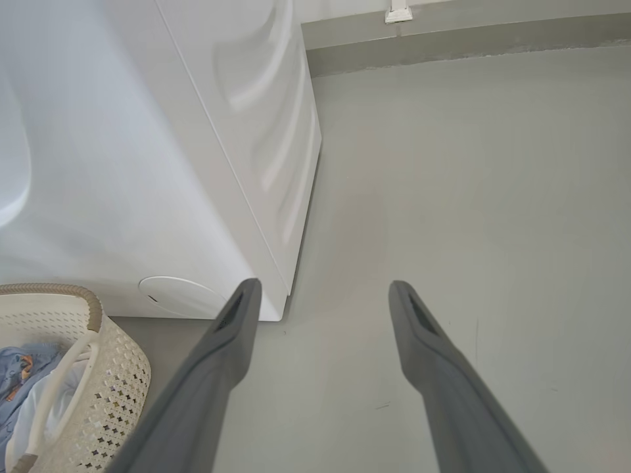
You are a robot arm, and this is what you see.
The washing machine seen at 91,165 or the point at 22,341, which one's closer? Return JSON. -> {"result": "washing machine seen at 91,165"}
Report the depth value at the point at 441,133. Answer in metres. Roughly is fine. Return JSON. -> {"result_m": 0.62}
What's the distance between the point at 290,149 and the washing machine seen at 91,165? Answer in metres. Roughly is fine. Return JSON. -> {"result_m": 0.25}
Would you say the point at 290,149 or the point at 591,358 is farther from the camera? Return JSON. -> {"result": "point at 290,149"}
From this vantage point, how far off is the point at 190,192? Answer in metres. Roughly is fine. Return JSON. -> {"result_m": 0.24}
